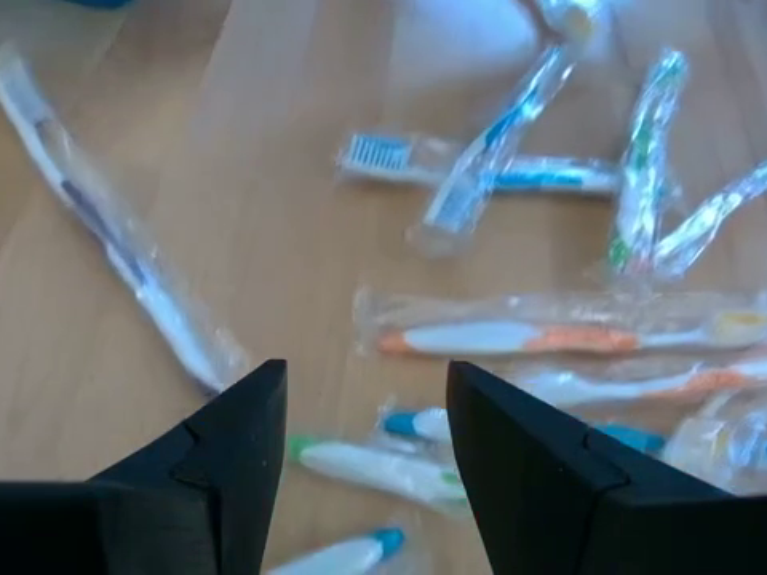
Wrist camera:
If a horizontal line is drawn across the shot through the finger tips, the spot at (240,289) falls above it.
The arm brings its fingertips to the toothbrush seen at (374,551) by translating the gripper 0.9 centimeters to the right, 8.4 centimeters down and 3.5 centimeters forward.
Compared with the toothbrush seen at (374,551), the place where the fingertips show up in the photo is higher.
